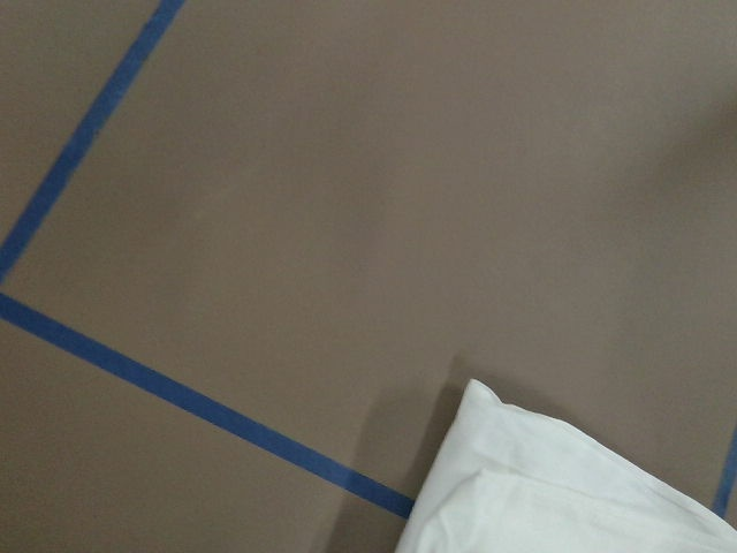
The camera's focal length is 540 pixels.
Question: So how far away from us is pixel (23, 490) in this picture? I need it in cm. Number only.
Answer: 24.0

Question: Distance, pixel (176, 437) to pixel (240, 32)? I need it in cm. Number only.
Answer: 21.1

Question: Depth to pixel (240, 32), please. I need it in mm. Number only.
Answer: 287

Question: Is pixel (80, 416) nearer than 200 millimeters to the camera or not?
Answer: No.

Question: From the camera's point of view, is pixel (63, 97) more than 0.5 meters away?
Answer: No.

